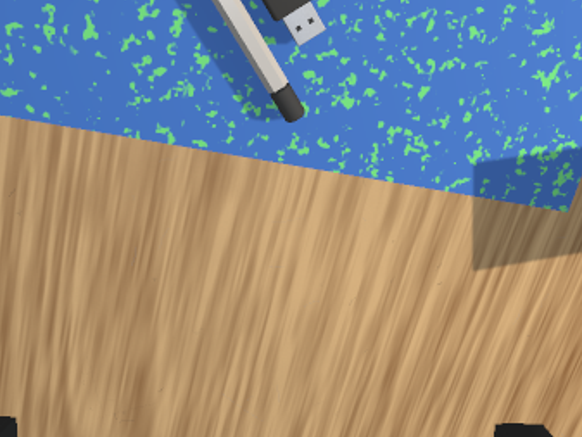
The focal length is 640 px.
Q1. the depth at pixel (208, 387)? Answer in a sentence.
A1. Pixel (208, 387) lies at roughly 0.299 m from the camera.

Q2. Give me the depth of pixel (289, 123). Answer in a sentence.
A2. The camera is separated from pixel (289, 123) by 0.255 m.

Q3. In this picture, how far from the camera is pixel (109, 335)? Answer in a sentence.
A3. From the lens, pixel (109, 335) is about 0.282 m away.

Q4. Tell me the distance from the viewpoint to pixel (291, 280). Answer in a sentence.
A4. The photo places pixel (291, 280) at a depth of 0.283 m.

